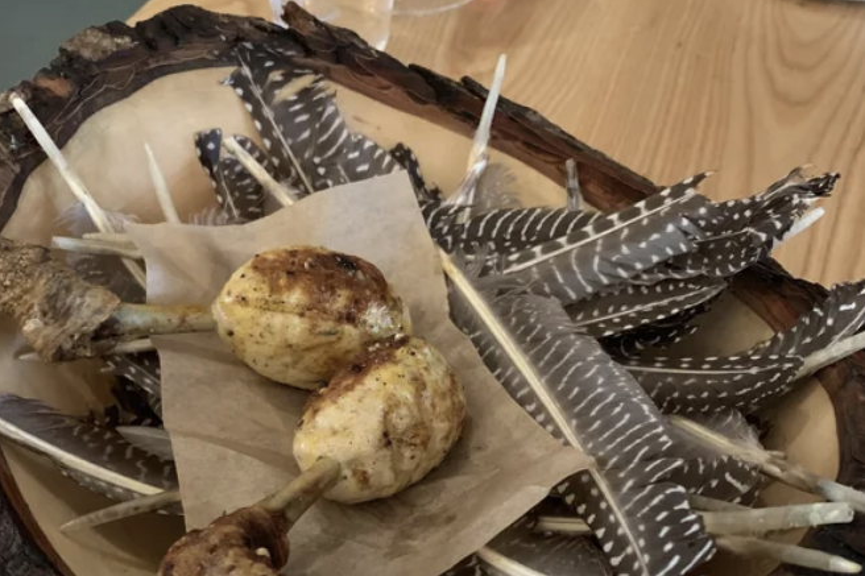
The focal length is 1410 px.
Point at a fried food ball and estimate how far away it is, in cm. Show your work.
Position in the image: (305, 314)
Endpoints: (215, 319), (402, 306)
Apparent size = √((402 − 215)² + (319 − 306)²) = 187 px
Physical size ≈ 5.2 cm
Depth = focal length × physical size ÷ apparent size = 1410 × 5.2 ÷ 187 = 39.2 cm
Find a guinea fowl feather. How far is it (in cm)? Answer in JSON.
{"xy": [600, 432], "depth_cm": 36.9}
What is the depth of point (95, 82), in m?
0.453
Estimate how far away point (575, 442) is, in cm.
37.1
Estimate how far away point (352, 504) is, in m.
0.378
